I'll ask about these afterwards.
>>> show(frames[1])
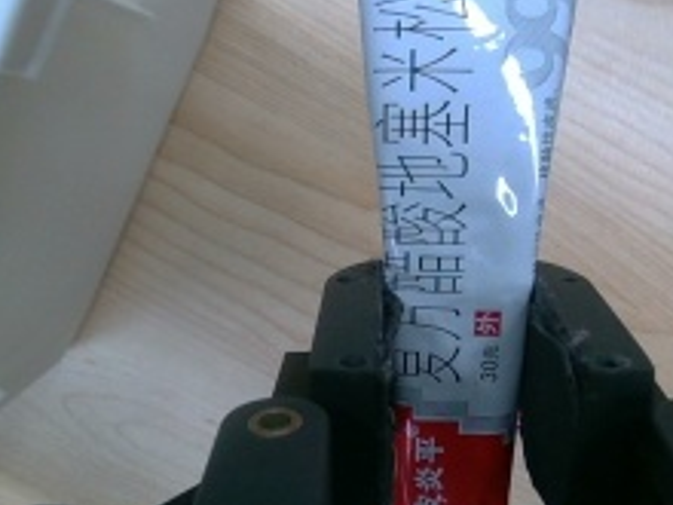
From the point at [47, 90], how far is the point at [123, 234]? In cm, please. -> Around 11 cm
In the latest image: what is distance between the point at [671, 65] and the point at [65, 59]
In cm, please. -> Around 18 cm
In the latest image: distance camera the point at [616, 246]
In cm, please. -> Around 22 cm
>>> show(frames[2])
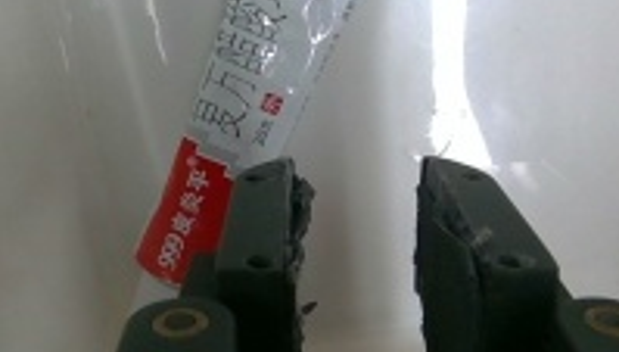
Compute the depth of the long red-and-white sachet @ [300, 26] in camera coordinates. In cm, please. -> Around 11 cm
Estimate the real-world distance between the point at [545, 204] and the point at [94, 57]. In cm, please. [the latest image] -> Around 11 cm
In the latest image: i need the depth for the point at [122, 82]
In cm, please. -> Around 15 cm
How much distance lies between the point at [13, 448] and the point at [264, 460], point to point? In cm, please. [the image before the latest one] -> Around 23 cm
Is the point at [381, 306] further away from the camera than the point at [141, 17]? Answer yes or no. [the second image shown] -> Yes
